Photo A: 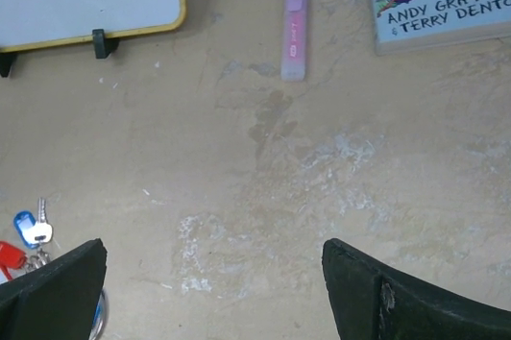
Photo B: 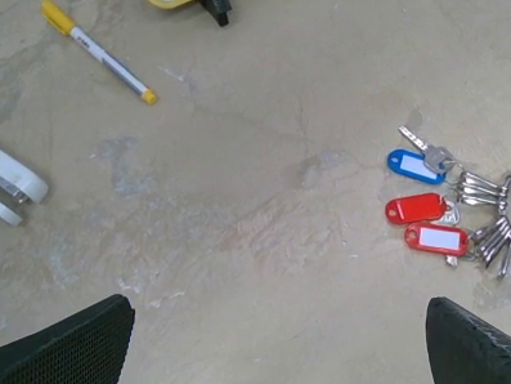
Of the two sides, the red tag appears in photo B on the right.
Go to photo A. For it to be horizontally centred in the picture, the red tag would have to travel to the right.
